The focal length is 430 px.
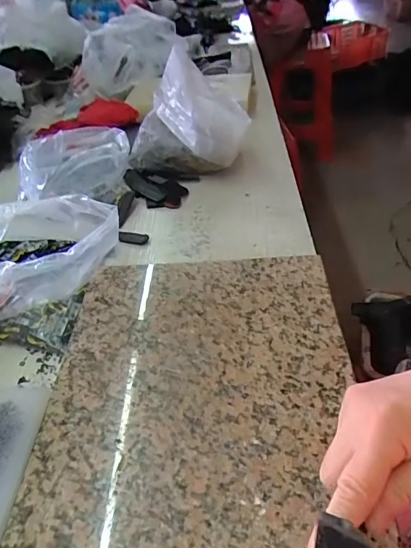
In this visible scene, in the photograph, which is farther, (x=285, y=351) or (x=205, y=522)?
(x=285, y=351)

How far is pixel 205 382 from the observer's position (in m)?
0.42

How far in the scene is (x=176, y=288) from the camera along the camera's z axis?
53.4 centimetres

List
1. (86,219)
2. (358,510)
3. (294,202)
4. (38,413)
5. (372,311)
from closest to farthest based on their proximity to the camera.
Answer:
(358,510) < (38,413) < (86,219) < (294,202) < (372,311)

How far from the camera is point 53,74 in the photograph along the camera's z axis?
3.925ft

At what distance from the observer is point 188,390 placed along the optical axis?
41.7cm

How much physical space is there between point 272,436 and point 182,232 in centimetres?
37.7

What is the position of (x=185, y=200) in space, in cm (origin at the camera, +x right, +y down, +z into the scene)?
(-3.5, -12.7, 74.6)

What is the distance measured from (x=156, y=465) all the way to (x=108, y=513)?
51 mm

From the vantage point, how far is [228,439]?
37.4 cm

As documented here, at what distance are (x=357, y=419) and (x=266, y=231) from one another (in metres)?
0.45

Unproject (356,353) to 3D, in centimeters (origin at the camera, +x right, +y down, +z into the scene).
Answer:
(44.1, 23.1, 125.4)

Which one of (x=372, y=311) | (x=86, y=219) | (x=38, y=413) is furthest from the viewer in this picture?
(x=372, y=311)

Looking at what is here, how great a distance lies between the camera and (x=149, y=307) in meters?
0.51

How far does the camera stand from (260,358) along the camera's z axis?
438mm

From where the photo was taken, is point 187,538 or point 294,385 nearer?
point 187,538

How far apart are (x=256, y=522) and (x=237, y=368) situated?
0.472ft

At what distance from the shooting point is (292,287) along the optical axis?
516 mm

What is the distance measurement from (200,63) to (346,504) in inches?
48.84

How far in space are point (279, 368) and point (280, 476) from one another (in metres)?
0.11

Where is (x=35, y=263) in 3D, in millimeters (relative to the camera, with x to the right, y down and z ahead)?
(-185, -12, 469)

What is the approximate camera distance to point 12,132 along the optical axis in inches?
37.97

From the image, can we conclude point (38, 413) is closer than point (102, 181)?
Yes
